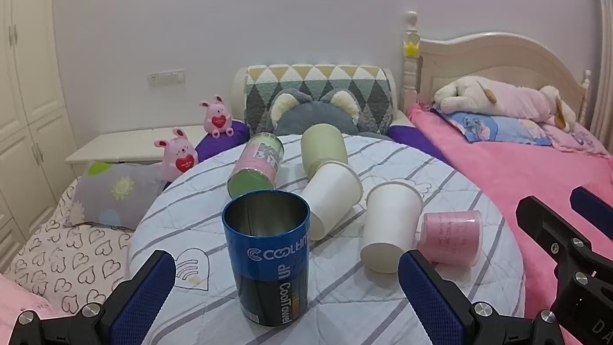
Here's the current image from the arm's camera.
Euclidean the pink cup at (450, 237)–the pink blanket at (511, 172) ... 30.1 inches
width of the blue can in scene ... 2.3 inches
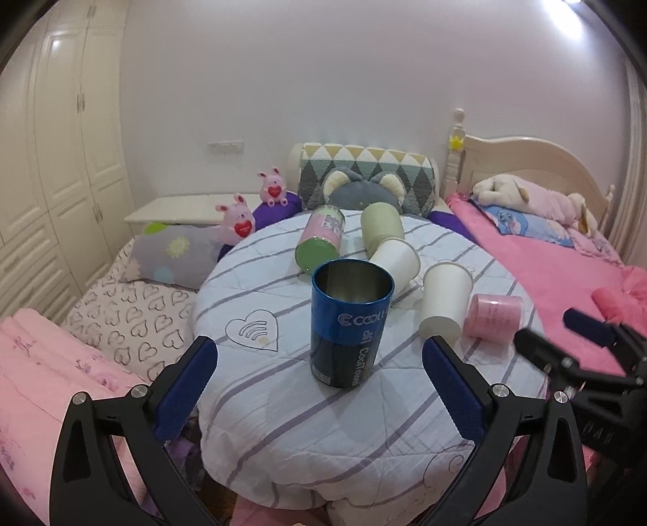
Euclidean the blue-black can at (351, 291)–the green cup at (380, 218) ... 9.0 inches
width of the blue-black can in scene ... 2.3 inches
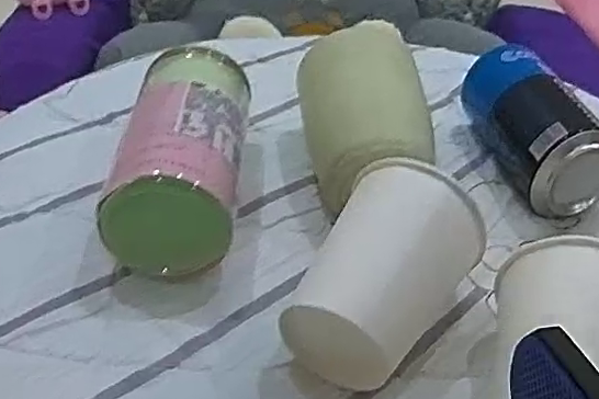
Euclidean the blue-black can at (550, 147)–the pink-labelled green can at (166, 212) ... 8.4 inches
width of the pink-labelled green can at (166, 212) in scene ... 2.3 inches
